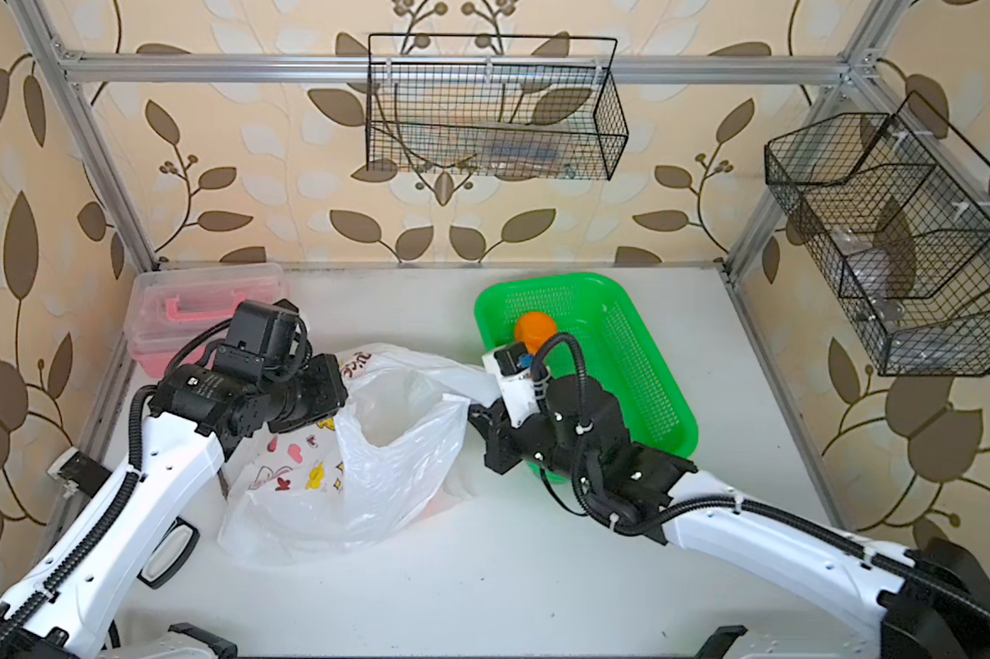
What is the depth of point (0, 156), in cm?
84.9
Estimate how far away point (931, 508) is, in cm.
80.9
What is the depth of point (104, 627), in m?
0.429
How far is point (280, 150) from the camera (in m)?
1.067
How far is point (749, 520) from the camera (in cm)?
51.8
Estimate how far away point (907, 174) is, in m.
0.804
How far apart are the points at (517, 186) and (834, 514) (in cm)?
73.6
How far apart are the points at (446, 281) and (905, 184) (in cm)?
71.6
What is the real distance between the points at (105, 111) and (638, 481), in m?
0.981
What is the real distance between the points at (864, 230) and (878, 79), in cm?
24.3
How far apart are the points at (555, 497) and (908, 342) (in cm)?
40.4
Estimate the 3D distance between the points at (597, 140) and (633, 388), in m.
0.403
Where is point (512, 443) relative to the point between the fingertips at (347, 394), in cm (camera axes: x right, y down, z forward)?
19.6, 4.8, -7.8
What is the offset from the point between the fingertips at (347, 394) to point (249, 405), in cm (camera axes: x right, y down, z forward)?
-6.5, -1.6, -24.1
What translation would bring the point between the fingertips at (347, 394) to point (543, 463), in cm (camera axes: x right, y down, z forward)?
22.6, 6.5, -10.6
